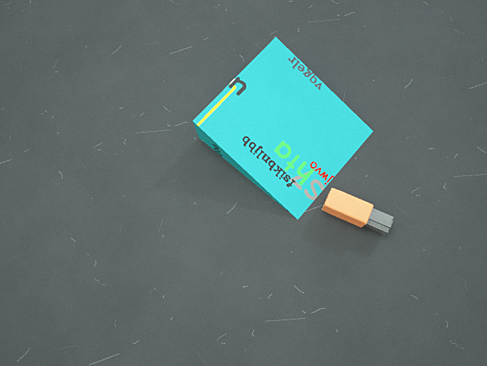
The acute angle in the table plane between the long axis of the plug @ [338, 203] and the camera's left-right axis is 25 deg.
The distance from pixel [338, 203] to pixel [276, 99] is 0.085 metres.
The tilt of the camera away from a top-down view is 18 deg.
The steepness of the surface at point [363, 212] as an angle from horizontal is 0 deg.
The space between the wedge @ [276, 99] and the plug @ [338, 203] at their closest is 0.005 metres.
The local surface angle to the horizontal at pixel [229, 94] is 17 deg.
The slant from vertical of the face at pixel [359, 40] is 90 deg.
